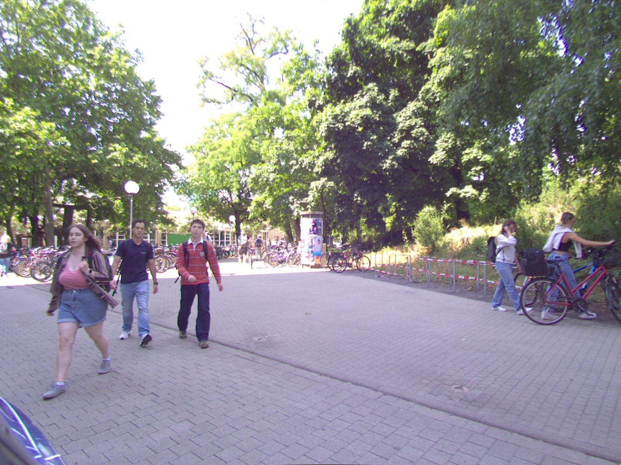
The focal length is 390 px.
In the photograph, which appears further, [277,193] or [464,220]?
[277,193]

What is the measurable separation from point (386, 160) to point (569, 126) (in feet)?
35.4

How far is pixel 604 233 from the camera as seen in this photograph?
913 cm

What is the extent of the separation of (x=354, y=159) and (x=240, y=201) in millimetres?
32165

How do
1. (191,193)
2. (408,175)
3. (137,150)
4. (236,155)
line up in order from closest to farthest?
(408,175)
(137,150)
(236,155)
(191,193)

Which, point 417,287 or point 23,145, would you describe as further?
point 23,145

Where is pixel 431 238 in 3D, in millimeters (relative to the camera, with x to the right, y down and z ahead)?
(4682, 241, 14727)

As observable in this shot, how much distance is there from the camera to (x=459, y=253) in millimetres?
13156

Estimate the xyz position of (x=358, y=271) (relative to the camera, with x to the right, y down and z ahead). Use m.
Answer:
(2.01, 1.56, 16.08)

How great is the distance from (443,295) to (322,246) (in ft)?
30.4

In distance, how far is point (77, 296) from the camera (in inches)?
410

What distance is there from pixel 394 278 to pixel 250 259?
746cm

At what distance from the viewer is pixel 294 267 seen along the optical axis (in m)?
18.7

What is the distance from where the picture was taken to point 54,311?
8.39m

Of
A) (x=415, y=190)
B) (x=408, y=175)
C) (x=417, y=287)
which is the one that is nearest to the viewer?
(x=417, y=287)

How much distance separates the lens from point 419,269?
45.3ft

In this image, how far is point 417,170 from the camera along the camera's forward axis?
19.3 metres

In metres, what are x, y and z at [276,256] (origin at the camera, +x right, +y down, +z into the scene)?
(-1.54, 1.07, 18.09)

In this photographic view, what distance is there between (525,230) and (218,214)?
144ft

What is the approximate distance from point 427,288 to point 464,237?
4762mm

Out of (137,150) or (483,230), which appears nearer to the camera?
(483,230)

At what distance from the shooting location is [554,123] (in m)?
5.25

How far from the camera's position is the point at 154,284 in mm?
6029
